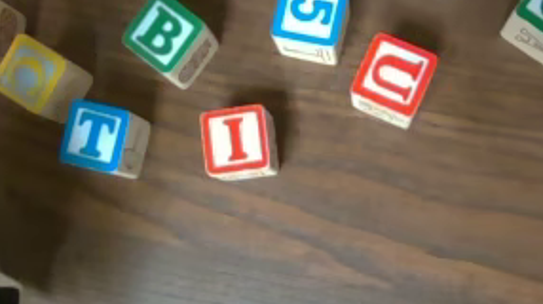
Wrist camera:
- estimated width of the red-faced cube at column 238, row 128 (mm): 33
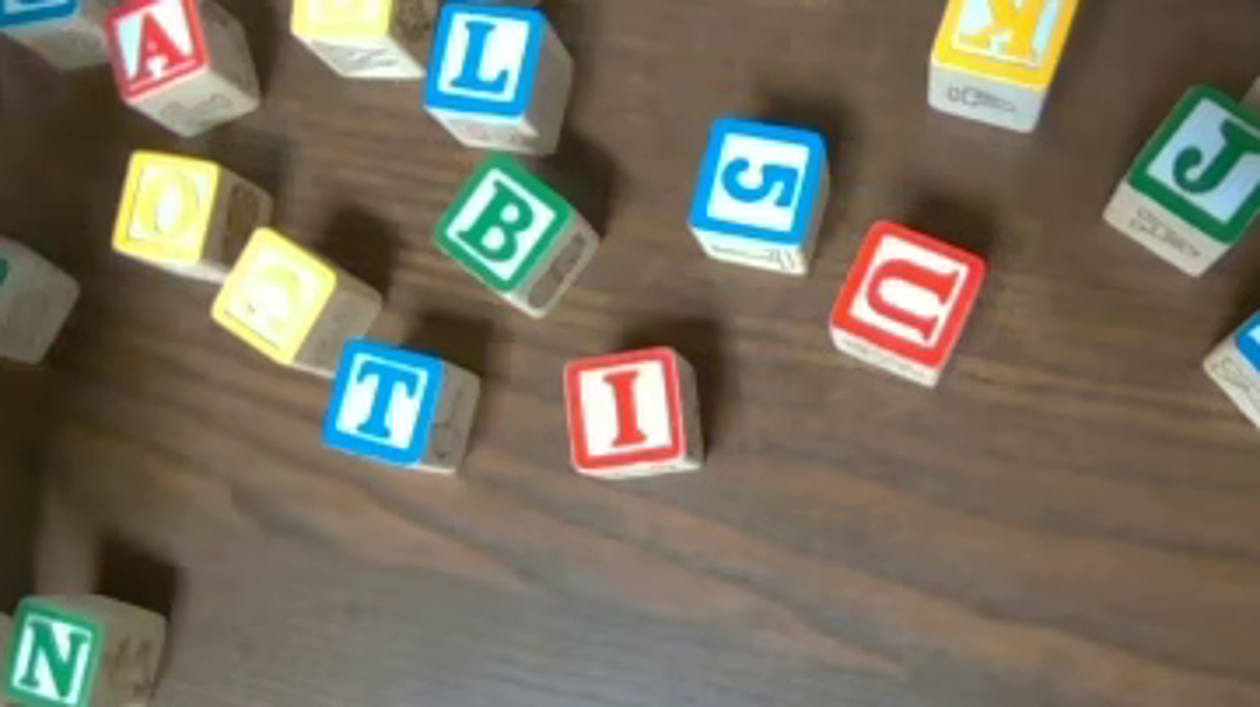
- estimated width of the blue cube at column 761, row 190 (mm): 32
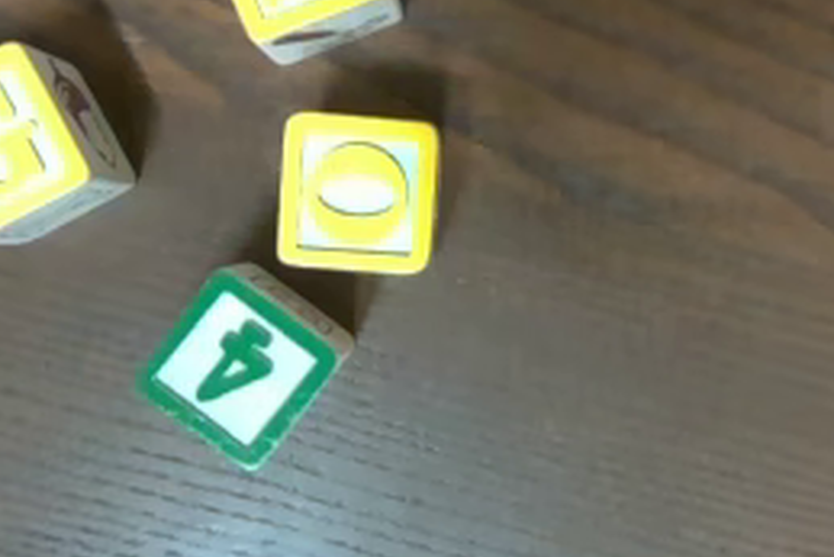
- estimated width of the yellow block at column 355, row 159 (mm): 30
